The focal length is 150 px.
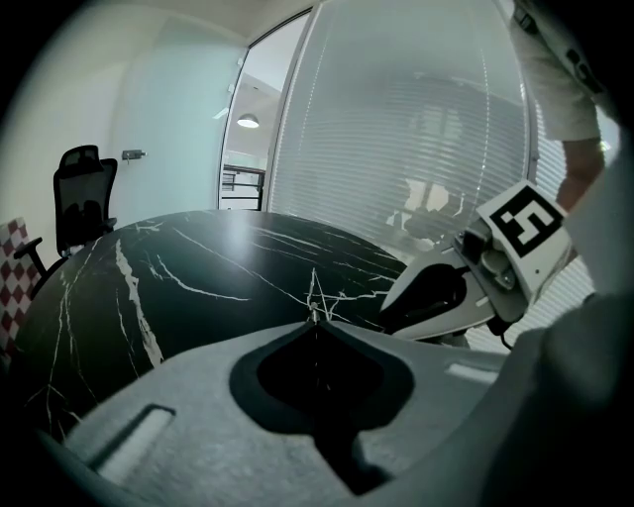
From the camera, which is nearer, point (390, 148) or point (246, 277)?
point (246, 277)

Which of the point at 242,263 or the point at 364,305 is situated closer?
the point at 364,305

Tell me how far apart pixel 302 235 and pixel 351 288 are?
0.799 ft

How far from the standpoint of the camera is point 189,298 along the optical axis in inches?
5.82

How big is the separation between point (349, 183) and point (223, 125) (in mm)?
1591

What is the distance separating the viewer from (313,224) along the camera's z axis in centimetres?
57.4

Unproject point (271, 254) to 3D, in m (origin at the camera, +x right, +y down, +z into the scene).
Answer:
(-0.089, 0.008, 0.290)

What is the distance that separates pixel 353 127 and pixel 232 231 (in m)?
0.61

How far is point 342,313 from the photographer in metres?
0.19

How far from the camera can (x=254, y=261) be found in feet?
0.84

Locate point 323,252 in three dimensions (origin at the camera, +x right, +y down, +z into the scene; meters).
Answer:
(0.016, 0.002, 0.354)

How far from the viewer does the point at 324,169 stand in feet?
2.04

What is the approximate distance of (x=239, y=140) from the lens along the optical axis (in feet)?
7.70

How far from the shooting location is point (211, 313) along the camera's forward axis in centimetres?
14.1

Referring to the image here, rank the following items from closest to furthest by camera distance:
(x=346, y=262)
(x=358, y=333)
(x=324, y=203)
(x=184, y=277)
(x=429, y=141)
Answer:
(x=358, y=333), (x=184, y=277), (x=346, y=262), (x=429, y=141), (x=324, y=203)

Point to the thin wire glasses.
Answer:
[315,292]

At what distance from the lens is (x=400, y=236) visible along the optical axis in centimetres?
49.7

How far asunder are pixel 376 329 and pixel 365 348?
12.5 centimetres

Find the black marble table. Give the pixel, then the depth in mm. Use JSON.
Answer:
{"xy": [199, 278], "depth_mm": 183}
